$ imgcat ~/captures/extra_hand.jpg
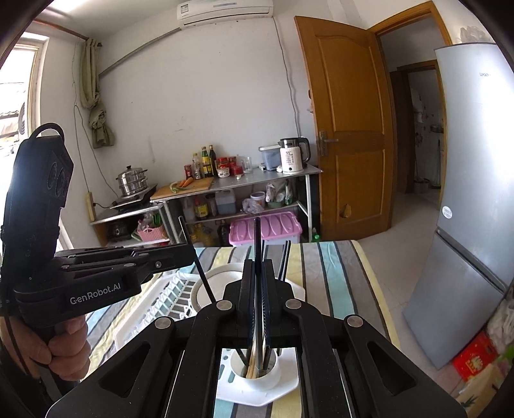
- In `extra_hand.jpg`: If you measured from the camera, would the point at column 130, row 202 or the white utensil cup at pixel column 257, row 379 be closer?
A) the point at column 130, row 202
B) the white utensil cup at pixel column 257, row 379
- B
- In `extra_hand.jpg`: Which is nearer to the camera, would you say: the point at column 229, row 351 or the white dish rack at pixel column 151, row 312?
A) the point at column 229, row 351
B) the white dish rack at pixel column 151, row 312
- A
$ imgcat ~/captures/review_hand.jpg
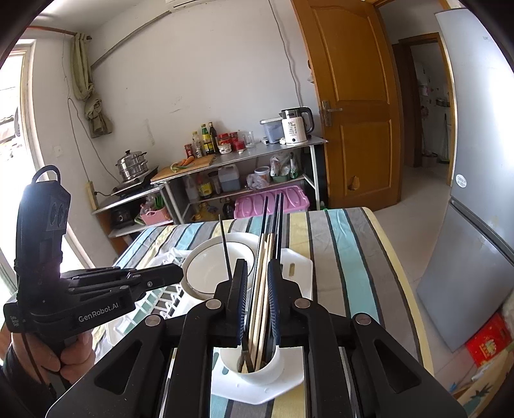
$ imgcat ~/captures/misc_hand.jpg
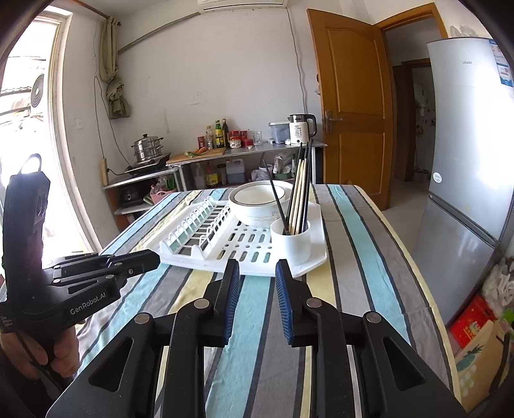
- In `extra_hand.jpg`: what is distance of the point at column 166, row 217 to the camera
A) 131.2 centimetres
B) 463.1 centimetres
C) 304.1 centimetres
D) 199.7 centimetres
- A
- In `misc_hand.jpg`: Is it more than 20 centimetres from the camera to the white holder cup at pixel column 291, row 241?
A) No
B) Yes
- B
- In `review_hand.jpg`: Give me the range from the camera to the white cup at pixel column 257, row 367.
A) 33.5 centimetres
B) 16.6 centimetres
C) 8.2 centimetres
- B
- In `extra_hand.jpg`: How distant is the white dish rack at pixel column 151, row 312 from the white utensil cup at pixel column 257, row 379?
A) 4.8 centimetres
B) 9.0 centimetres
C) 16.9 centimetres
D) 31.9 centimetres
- D
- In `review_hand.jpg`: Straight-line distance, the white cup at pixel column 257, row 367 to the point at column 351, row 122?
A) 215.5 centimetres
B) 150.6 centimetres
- B
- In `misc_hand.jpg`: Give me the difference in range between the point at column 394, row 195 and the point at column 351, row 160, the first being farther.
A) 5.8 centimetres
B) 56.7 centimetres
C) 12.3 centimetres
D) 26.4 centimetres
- B
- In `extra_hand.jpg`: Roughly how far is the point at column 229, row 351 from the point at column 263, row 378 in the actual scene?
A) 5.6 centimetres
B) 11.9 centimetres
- B
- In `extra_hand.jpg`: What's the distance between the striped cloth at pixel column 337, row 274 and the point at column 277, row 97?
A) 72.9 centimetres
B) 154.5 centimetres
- B
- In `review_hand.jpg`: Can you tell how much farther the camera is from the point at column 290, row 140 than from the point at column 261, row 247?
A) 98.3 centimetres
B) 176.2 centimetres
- A
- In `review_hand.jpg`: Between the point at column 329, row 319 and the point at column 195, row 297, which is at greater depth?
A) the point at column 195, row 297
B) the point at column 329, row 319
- A
